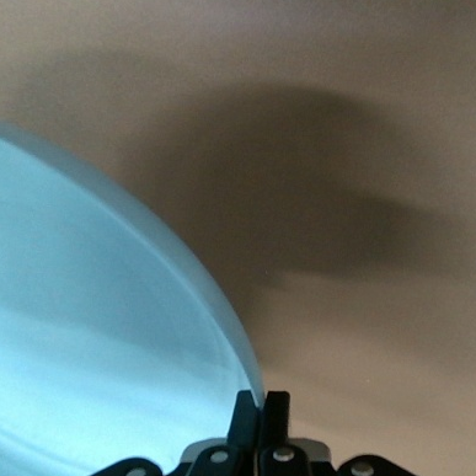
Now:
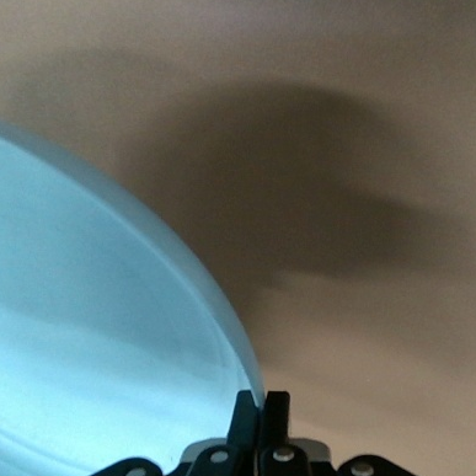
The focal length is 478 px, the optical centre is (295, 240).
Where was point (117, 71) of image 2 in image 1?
[118, 73]
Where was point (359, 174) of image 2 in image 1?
[359, 175]
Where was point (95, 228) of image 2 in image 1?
[96, 229]
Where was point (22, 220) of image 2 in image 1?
[24, 221]
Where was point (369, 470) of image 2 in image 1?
on the gripper
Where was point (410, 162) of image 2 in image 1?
[410, 164]
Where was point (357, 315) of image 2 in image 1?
[357, 316]
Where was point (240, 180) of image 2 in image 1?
[240, 181]
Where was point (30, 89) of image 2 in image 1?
[31, 90]
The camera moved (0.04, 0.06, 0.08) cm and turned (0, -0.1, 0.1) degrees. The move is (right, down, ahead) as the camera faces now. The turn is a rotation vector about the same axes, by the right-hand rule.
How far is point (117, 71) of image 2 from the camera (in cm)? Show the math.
Same point in image 1: (118, 73)
Lens distortion: small
With the camera's turn undone = (118, 73) rotated by (0, 0.1, -0.1) degrees = (119, 73)
Shift in x = 119 - 117 = 2 px, too small to triangulate
Estimated depth ~ 20.7 cm
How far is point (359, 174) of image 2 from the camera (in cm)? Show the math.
Same point in image 1: (359, 175)
Lens distortion: small
With the camera's turn undone = (359, 175) rotated by (0, 0.1, -0.1) degrees = (360, 175)
Shift in x = 360 - 359 = 1 px, too small to triangulate
Estimated depth ~ 19.2 cm
